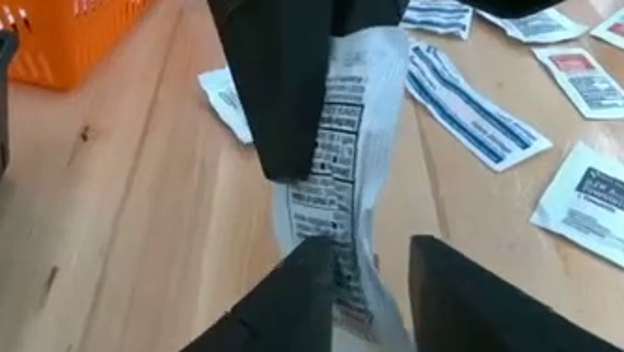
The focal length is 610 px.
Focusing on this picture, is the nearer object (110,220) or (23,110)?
(110,220)

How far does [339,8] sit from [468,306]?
0.205ft

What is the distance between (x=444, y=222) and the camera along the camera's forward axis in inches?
9.29

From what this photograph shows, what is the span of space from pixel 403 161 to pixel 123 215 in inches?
4.60

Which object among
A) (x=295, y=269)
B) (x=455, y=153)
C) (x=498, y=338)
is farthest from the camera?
(x=455, y=153)

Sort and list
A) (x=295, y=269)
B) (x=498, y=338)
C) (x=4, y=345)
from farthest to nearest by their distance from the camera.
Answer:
(x=4, y=345)
(x=295, y=269)
(x=498, y=338)

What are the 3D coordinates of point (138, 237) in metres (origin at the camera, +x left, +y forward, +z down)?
(0.063, 0.220, 0.022)

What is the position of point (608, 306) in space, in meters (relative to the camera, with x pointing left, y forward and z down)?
(-0.104, 0.211, 0.046)

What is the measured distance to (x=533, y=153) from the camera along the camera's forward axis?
0.883 ft

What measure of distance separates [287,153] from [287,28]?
0.022 metres

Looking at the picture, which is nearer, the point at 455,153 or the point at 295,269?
the point at 295,269

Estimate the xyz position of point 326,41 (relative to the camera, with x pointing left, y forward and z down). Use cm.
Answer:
(-0.3, 11.0, -2.5)

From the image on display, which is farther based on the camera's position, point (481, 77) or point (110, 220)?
point (481, 77)

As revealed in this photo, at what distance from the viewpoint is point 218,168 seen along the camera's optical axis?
0.250 metres

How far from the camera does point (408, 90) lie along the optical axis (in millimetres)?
298

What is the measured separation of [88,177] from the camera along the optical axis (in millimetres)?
240

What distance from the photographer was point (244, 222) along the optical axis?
0.229 m

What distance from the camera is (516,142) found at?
0.900ft

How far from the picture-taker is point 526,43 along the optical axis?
0.341 m

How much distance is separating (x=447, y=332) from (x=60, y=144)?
214 mm

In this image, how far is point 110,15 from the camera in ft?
0.961

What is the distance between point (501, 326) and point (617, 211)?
203mm

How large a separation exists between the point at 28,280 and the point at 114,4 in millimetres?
150
